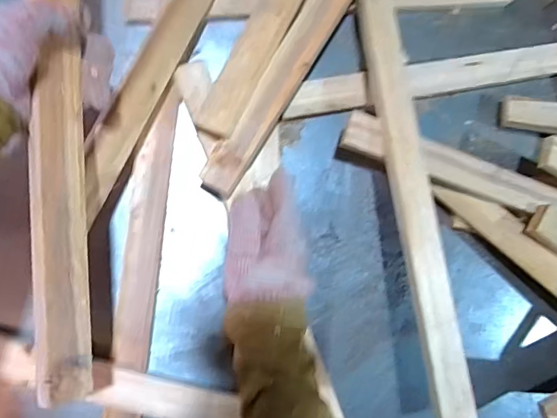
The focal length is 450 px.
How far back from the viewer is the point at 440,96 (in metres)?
0.586

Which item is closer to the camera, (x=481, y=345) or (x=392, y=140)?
(x=392, y=140)

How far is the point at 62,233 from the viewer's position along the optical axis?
366 mm

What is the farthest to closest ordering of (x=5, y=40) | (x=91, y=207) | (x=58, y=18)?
(x=91, y=207) → (x=58, y=18) → (x=5, y=40)

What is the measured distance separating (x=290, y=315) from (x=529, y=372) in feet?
1.407

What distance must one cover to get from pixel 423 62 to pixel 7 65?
18.52 inches

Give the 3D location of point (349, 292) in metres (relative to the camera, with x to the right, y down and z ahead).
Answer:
(0.090, 0.105, 0.548)

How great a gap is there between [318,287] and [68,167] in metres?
0.307

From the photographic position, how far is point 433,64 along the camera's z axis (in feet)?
1.947

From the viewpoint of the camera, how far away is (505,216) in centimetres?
54.7

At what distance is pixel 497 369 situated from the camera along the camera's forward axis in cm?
56.6

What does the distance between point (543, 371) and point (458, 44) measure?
464 mm

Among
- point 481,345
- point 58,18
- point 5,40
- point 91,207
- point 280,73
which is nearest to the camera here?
point 5,40

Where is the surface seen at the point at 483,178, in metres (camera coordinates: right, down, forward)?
(0.249, -0.036, 0.533)

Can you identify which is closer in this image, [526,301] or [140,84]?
[140,84]

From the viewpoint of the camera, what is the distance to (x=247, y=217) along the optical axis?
1.199 feet

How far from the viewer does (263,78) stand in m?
0.505

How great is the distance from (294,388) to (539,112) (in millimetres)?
493

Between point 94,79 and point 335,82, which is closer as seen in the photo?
point 94,79

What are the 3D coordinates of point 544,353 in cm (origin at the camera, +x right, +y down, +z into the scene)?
(36.6, 19.9, 58.5)

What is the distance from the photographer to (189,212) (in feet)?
1.752

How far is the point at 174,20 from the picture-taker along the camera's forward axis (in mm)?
487

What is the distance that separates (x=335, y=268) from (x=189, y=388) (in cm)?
21.9
